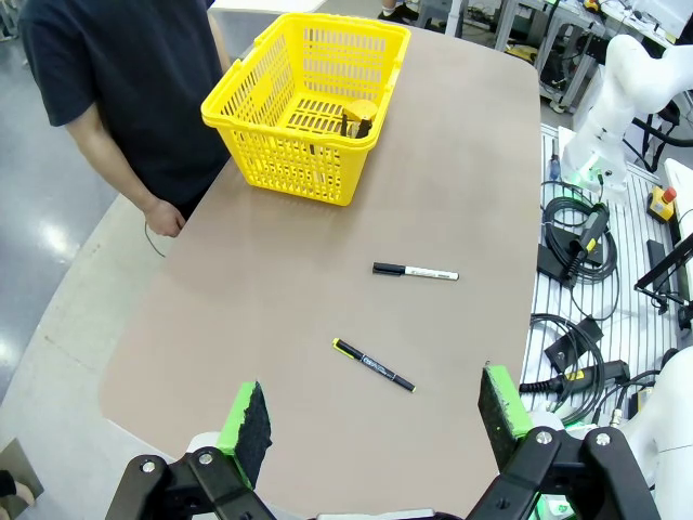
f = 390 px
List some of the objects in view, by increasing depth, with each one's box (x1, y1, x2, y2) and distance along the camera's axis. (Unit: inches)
- black yellow highlighter: [332, 338, 416, 392]; 21.6 in
- black white marker: [372, 262, 459, 281]; 23.9 in
- yellow plastic basket: [201, 14, 410, 206]; 28.9 in

